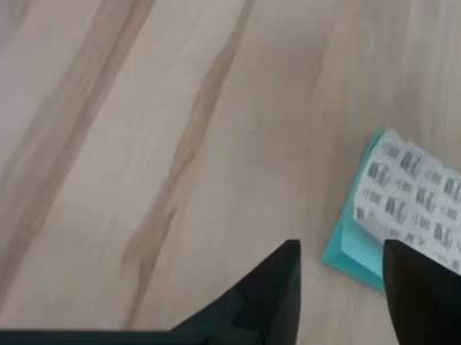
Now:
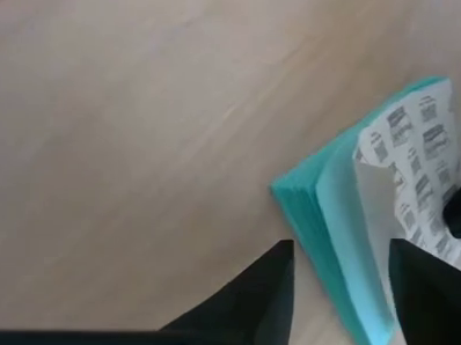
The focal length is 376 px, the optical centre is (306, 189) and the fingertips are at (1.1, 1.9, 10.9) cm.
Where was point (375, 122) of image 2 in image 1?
[360, 183]
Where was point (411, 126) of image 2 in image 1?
[387, 167]
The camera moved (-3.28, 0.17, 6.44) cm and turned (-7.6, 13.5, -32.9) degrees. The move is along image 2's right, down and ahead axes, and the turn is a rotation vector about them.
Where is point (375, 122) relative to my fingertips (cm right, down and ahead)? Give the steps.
Same point in image 1: (360, 183)
Lens distortion: small
With the camera's turn undone = (360, 183) rotated by (7.6, -13.5, 32.9) degrees = (284, 141)
Shift in x = 284 − 375 = -91 px
Pixels from centre = 284 − 306 = -22 px
Depth = (focal length × move right − pixels from centre × move ahead) / shift = (376 × (-3.28) − (-22) × 6.44) / (-91) = (-1233.28 − (-141.68)) / (-91) = -1091.6 / (-91) = 12.0 cm
Right of the camera = (x − centre x) × depth / focal length = (375 − 306) × 12.0 / 376 = 2.2 cm
Down from the camera = (y − centre y) × depth / focal length = (122 − 189) × 12.0 / 376 = -2.1 cm
From the fingertips = (right, down, depth) − fingertips = (2.2, -2.1, 12.0) − (1.1, 1.9, 10.9) = (1.1, -4.0, 1.1) cm
Would the fingertips close on that exact spot? no
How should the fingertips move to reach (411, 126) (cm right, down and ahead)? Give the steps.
Same point in image 1: (387, 167)
Lens distortion: small
With the camera's turn undone = (387, 167) rotated by (7.6, -13.5, 32.9) degrees = (315, 143)
Shift in x = 315 − 411 = -96 px
Pixels from centre = 315 − 306 = 9 px
Depth = (focal length × move right − pixels from centre × move ahead) / shift = (376 × (-3.28) − 9 × 6.44) / (-96) = (-1233.28 − 57.96) / (-96) = -1291.24 / (-96) = 13.5 cm
Right of the camera = (x − centre x) × depth / focal length = (411 − 306) × 13.5 / 376 = 3.8 cm
Down from the camera = (y − centre y) × depth / focal length = (126 − 189) × 13.5 / 376 = -2.3 cm
From the fingertips = (right, down, depth) − fingertips = (3.8, -2.3, 13.5) − (1.1, 1.9, 10.9) = (2.7, -4.2, 2.6) cm
Would the fingertips close on that exact spot? no
